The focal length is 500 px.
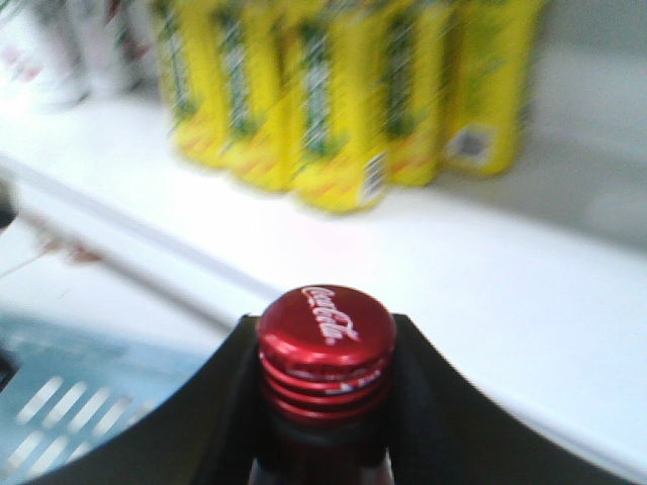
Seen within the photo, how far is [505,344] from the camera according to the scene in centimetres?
27.8

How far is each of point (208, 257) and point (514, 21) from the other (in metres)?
0.276

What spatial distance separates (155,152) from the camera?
474mm

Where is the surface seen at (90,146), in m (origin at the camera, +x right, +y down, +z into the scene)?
(-0.232, -0.079, 0.484)

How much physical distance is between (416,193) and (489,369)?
0.184 meters

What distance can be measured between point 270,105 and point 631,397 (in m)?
0.274

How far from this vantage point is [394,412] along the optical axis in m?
0.076

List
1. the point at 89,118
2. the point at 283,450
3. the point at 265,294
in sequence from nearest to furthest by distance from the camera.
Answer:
the point at 283,450 < the point at 265,294 < the point at 89,118

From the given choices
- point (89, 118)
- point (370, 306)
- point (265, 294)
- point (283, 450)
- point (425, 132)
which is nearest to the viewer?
point (283, 450)

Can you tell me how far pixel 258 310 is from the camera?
1.000ft

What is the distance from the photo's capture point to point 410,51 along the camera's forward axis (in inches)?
13.72

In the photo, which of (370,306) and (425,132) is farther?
(425,132)

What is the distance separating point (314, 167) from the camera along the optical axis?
0.344m

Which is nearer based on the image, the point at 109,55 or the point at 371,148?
the point at 371,148

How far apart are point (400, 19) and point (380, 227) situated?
0.475 feet

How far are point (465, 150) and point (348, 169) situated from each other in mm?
129

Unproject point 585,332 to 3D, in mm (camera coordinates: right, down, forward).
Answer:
(145, 60, 288)

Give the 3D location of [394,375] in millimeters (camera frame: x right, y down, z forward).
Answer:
(12, 27, 91)

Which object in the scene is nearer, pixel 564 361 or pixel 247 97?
pixel 564 361

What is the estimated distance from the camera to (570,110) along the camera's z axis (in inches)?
18.92

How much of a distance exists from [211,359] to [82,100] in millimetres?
575

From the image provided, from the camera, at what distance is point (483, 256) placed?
1.138 ft

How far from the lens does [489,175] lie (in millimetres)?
428
